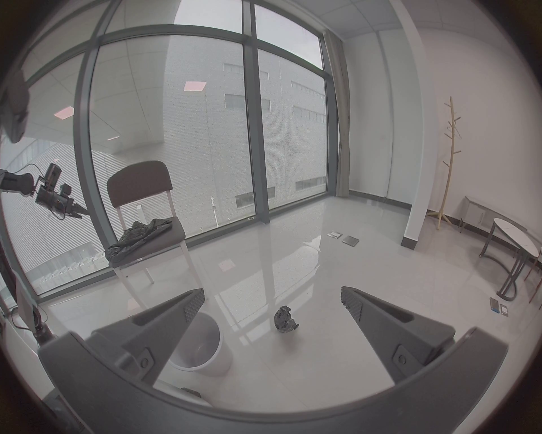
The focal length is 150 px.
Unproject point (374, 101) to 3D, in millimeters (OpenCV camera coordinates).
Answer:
(1593, -1772, 1576)

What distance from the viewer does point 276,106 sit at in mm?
1429

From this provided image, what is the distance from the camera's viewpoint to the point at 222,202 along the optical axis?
1.42 meters

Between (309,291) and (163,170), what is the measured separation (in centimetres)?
112.3

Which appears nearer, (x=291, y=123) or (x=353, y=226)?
(x=353, y=226)

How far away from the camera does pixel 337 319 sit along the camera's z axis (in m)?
0.60

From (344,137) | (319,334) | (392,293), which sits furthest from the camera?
(344,137)

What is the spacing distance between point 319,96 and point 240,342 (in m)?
2.87

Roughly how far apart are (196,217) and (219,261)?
0.50 meters

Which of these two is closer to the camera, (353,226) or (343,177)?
(353,226)

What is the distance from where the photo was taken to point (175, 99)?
874mm

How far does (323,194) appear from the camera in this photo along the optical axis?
2.36 m

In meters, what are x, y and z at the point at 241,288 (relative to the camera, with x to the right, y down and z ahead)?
(-0.179, 0.438, 0.835)

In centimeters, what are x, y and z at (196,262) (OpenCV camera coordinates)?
(-59.5, 36.0, 107.1)

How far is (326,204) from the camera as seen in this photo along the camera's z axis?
6.838 feet

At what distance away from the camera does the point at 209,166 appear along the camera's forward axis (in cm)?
124.5

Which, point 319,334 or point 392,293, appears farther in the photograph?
point 392,293

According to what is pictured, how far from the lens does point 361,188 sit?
2271 mm

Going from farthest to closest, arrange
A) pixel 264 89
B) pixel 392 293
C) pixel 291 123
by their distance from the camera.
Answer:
pixel 291 123, pixel 264 89, pixel 392 293

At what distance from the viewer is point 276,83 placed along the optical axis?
52.63 inches

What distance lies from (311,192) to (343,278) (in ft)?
5.26

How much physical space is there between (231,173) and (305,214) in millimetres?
995

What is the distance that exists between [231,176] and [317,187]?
4.790ft
